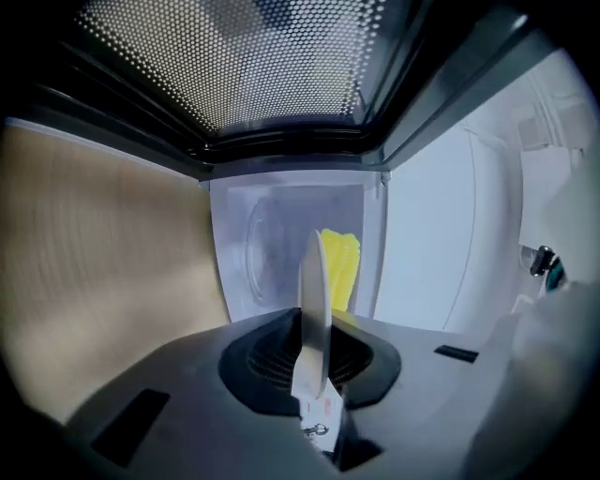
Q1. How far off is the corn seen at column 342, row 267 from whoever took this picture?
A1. 0.115 m

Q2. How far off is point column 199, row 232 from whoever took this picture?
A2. 0.163 m

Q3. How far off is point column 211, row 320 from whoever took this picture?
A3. 0.177 m

